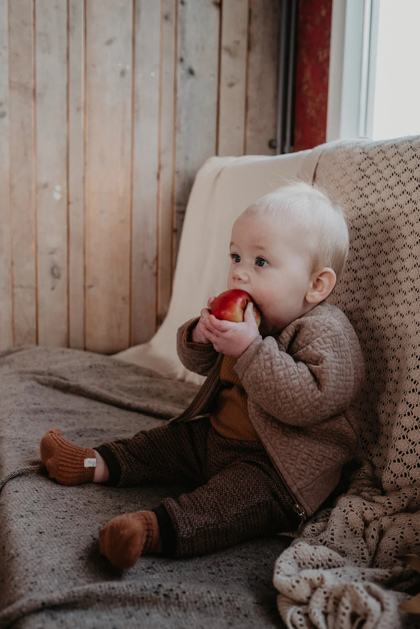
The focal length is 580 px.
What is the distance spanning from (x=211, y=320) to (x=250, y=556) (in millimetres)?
371

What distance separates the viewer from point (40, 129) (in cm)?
208

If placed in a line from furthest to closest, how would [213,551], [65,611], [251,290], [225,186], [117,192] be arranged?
[117,192], [225,186], [251,290], [213,551], [65,611]

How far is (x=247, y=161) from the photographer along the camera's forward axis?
1.84 metres

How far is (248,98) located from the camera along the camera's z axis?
229 centimetres

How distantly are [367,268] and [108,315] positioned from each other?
4.32 feet

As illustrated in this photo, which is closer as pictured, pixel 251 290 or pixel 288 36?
pixel 251 290

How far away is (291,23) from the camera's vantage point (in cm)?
220

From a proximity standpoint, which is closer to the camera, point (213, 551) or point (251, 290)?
point (213, 551)

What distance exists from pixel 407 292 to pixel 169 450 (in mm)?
528

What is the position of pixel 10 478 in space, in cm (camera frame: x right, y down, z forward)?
(-35, 29, 102)

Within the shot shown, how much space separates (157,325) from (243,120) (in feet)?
2.91

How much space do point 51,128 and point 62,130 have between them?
0.12ft

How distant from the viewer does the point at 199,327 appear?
42.9 inches

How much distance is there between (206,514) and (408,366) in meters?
0.43

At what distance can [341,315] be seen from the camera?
41.1 inches

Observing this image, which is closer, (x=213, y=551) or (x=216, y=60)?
(x=213, y=551)

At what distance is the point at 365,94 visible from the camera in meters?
1.89

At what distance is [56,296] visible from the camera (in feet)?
7.18

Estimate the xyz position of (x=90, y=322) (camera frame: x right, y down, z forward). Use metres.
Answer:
(-0.46, 0.03, 2.25)

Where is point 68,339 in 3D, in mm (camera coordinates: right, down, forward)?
(-546, 98, 2236)

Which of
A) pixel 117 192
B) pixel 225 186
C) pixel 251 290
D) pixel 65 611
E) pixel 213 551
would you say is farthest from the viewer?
pixel 117 192

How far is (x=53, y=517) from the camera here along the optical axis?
35.5 inches
